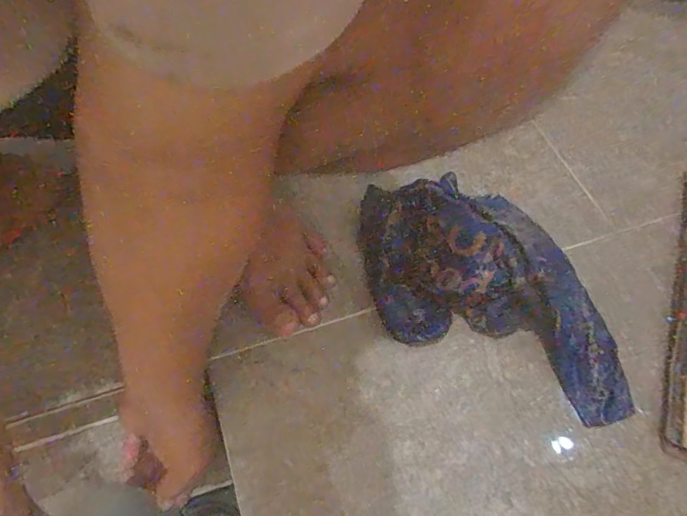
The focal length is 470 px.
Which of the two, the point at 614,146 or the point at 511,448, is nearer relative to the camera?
the point at 511,448

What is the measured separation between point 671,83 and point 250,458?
83.6cm

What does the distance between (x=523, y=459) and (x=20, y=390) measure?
0.48 metres

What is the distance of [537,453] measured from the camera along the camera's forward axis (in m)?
0.45

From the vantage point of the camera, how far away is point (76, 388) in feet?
1.49

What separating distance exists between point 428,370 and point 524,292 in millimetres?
125

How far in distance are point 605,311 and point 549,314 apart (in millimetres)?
93

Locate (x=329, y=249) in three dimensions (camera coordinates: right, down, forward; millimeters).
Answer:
(-15, -9, 524)

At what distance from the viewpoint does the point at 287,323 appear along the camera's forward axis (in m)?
0.49

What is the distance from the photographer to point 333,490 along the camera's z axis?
16.64 inches

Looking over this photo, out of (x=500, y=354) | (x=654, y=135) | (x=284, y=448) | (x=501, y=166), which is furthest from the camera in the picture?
(x=654, y=135)

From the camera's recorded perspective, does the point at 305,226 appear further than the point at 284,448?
Yes

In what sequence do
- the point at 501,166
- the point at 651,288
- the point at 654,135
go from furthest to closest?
the point at 654,135 → the point at 501,166 → the point at 651,288

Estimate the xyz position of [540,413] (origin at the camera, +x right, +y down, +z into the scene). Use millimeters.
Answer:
(196, 154, 466)

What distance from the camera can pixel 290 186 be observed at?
0.52 meters

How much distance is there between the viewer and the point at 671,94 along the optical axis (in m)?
0.73

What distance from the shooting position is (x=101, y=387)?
46.0 cm

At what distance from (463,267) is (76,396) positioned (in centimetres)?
39.6

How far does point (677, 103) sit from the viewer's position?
72.1 cm

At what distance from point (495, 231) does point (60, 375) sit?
447 millimetres

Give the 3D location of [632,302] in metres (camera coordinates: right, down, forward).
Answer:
(0.329, 0.051, 0.535)

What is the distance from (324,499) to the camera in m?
0.42

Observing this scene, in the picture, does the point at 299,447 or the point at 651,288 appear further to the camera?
the point at 651,288
